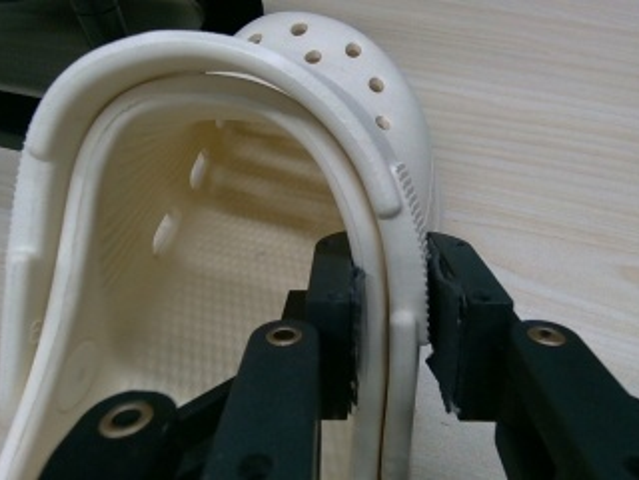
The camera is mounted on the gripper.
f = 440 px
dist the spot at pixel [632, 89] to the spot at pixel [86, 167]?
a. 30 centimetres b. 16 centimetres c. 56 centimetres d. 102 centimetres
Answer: a
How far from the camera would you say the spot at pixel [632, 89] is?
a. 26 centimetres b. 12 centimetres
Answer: a
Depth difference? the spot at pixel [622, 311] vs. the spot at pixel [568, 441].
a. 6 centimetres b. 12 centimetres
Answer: b
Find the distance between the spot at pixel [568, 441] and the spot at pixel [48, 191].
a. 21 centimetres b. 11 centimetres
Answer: b
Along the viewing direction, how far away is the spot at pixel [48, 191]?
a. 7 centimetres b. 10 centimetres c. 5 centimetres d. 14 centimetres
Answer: b
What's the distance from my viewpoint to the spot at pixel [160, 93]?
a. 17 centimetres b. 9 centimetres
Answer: b
